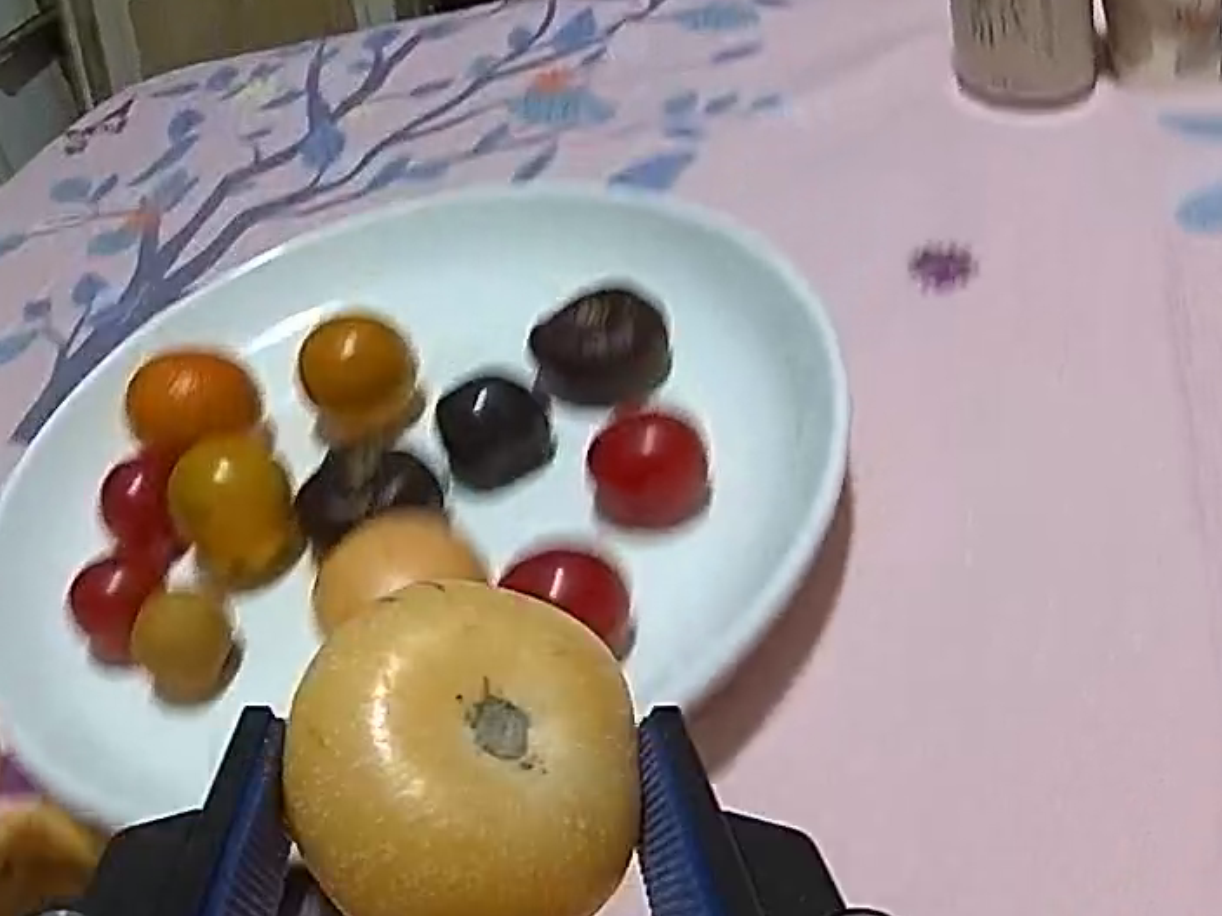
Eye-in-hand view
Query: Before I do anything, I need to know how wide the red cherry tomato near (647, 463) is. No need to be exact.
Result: 3 centimeters
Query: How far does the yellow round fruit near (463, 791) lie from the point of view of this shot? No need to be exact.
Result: 10 centimeters
